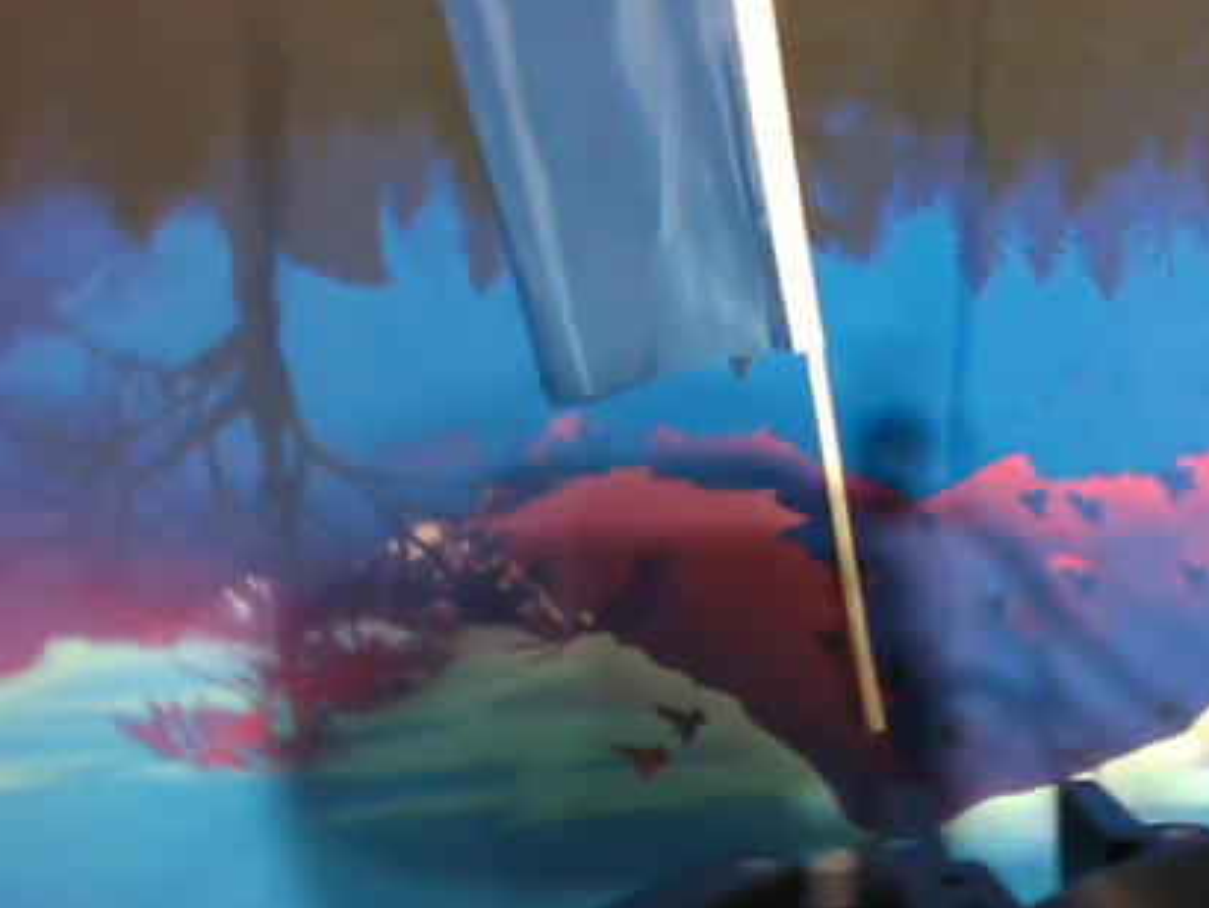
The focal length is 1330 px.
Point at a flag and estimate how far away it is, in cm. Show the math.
Position in the image: (605, 72)
Opposite edges: (494, 190), (754, 127)
Span in pixels = sqrt((754 - 494)^2 + (190 - 127)^2) = 268 px
True span: about 8.8 cm
Distance from the camera = focal length * true span / span in pixels = 1330 * 8.8 / 268 = 43.7 cm
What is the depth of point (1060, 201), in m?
0.462
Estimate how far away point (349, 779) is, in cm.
46.6
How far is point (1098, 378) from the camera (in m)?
0.477
